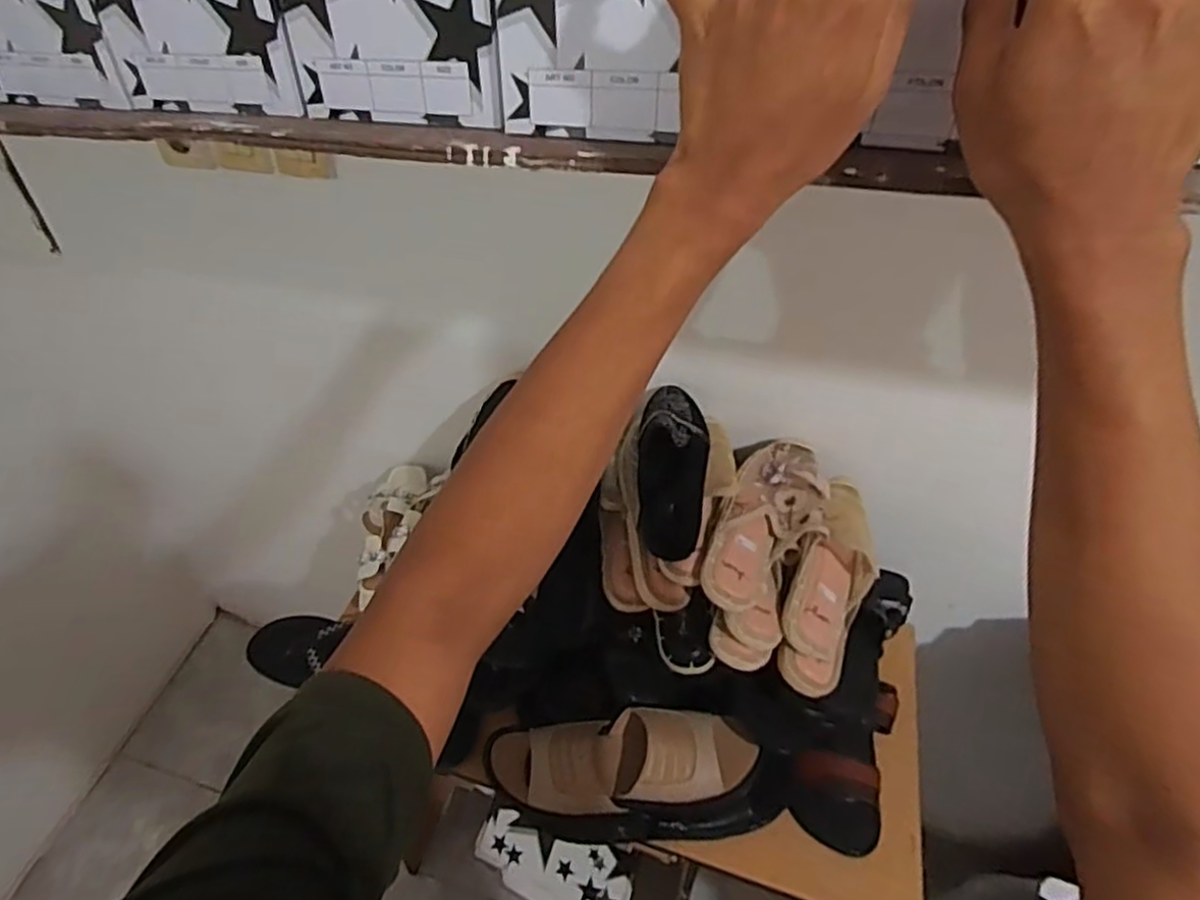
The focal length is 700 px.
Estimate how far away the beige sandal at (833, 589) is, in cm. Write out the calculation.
Opposite edges: (862, 500), (792, 688)
Real size across the view ≈ 22.0 cm
Apparent size = √((862 - 792)² + (688 - 500)²) = 201 px
Depth = focal length × real size / apparent size = 700 × 22.0 / 201 = 76.6 cm
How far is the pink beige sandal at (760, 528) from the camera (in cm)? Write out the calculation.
Opposite edges: (816, 462), (701, 584)
Real size across the view ≈ 19.0 cm
Apparent size = √((816 - 701)² + (584 - 462)²) = 168 px
Depth = focal length × real size / apparent size = 700 × 19.0 / 168 = 79.2 cm
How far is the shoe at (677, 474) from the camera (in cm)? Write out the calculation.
Opposite edges: (673, 385), (673, 562)
Real size across the view ≈ 20.1 cm
Apparent size = 562 - 385 = 177 px
Depth = focal length × real size / apparent size = 700 × 20.1 / 177 = 79.5 cm
